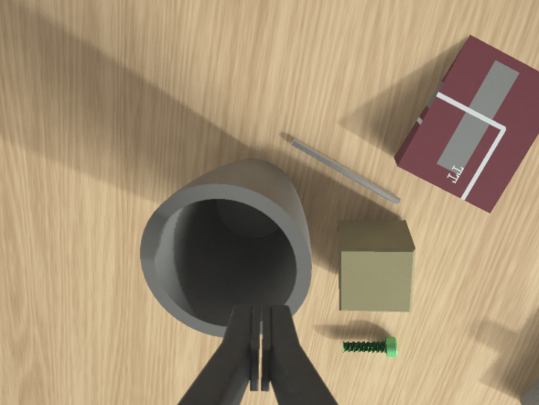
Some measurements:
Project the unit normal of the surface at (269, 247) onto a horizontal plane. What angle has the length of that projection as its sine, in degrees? 79 degrees
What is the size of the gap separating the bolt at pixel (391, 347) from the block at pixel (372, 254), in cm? 3.1 cm
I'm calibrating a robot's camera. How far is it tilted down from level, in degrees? 67 degrees
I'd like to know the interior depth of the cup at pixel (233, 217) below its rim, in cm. 5.5 cm
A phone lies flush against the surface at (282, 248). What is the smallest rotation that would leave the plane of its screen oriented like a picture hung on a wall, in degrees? 10 degrees
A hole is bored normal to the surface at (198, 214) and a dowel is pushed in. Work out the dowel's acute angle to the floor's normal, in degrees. 80 degrees
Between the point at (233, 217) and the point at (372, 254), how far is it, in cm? 6.3 cm
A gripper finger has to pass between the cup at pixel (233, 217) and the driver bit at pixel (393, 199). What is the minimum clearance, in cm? 1.1 cm
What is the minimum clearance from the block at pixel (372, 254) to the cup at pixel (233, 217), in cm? 1.3 cm
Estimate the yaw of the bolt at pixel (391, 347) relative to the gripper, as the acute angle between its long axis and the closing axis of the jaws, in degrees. 7 degrees
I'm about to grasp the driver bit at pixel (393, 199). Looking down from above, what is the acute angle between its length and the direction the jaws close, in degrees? 27 degrees
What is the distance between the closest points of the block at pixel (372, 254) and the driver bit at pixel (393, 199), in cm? 0.7 cm
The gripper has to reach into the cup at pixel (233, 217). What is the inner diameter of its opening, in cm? 4.7 cm
